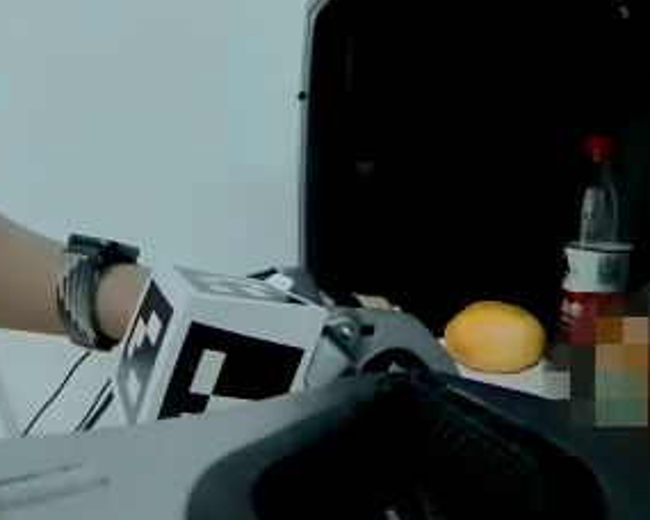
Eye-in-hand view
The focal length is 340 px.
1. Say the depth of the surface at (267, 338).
0.138 m
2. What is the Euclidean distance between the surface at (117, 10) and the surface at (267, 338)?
0.640 m
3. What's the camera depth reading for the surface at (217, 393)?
0.129 m
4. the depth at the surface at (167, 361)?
0.116 m
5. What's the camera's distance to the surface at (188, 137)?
0.549 m
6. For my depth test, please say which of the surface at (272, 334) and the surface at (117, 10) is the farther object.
The surface at (117, 10)
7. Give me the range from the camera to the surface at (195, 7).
0.502 m
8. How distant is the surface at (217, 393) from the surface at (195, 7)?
0.630 m
